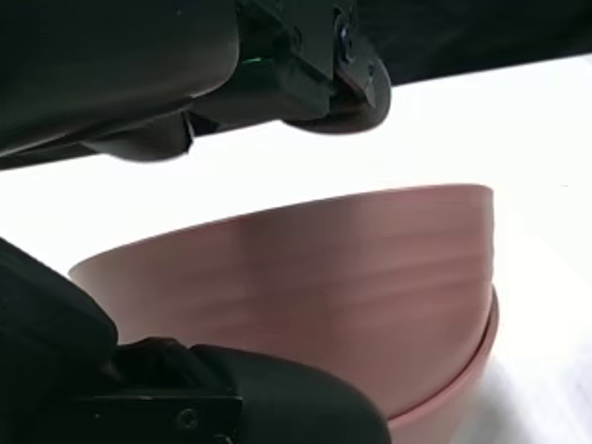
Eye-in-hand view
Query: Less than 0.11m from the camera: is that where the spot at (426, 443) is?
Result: No
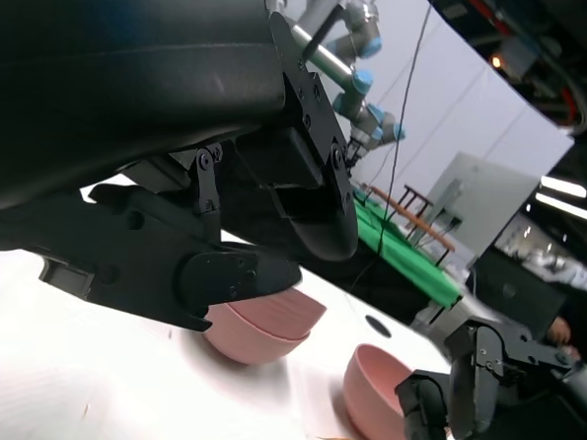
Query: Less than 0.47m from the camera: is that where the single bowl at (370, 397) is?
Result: Yes
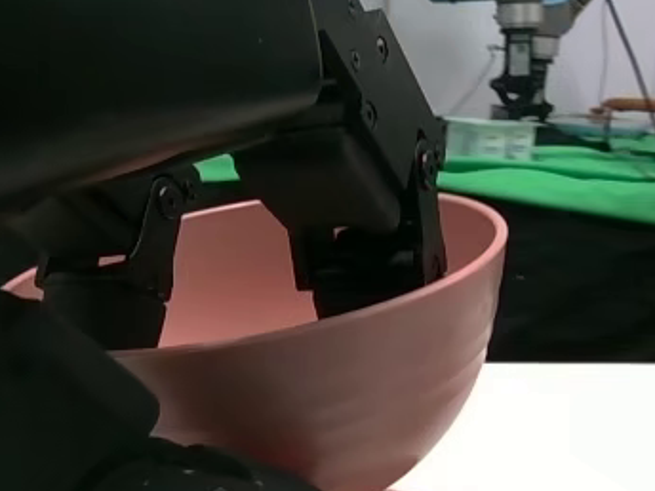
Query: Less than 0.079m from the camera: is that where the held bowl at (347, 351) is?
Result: No
